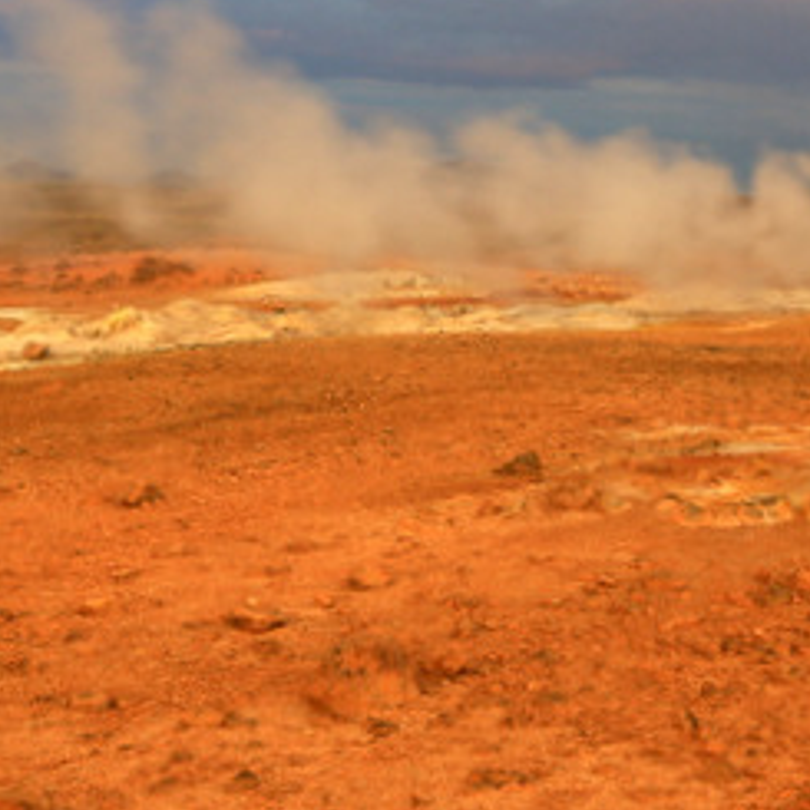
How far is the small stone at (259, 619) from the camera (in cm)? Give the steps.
Opposite edges: (222, 619), (287, 624)
Physical span ≈ 39.0 cm
Span in pixels = √((287 − 222)² + (624 − 619)²) = 65 px
Focal length ≈ 1310 px
Depth = focal length × physical span ÷ span in pixels = 1310 × 39.0 ÷ 65 = 786.0 cm
